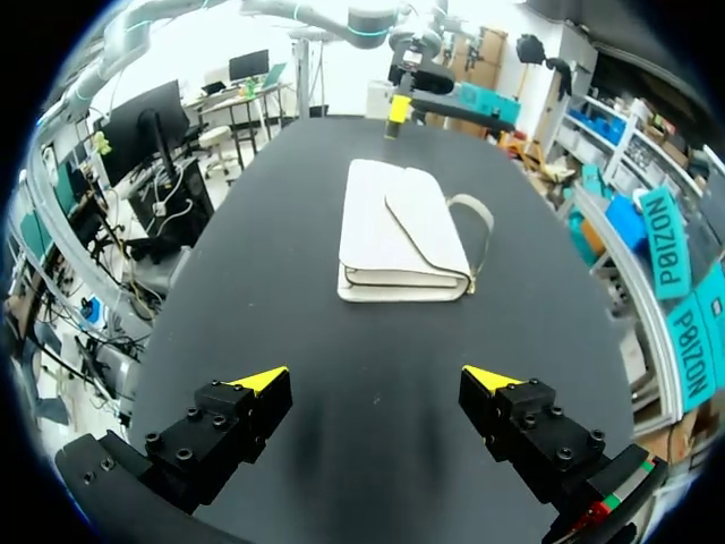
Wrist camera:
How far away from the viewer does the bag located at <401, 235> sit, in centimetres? 24.2 centimetres
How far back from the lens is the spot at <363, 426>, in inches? 7.0 inches
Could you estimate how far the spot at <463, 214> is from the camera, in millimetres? 368 millimetres
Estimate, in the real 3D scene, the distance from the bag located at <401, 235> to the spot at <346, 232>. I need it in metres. 0.057 metres
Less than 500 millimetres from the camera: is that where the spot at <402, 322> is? yes
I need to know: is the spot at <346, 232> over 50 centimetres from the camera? no
